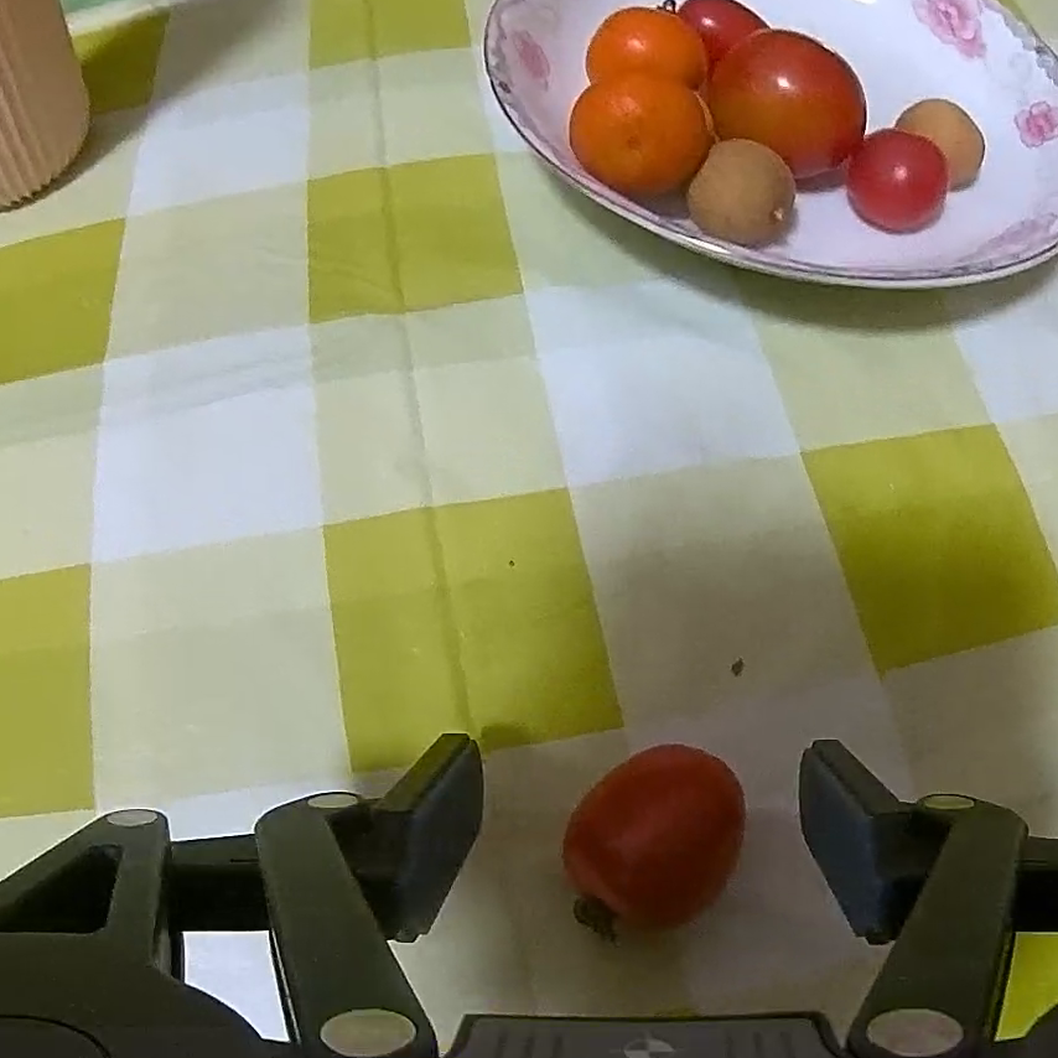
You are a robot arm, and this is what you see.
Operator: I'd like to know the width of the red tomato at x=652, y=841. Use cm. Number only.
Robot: 3.2
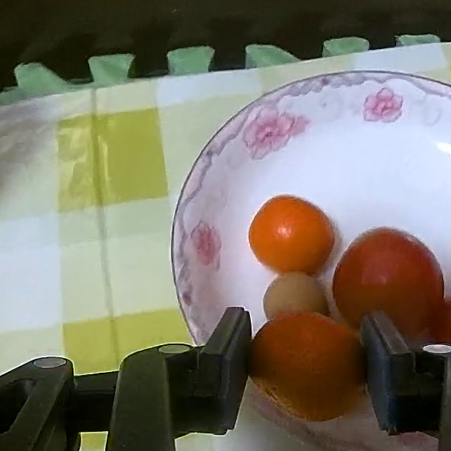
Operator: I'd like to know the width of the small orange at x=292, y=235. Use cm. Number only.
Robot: 3.3
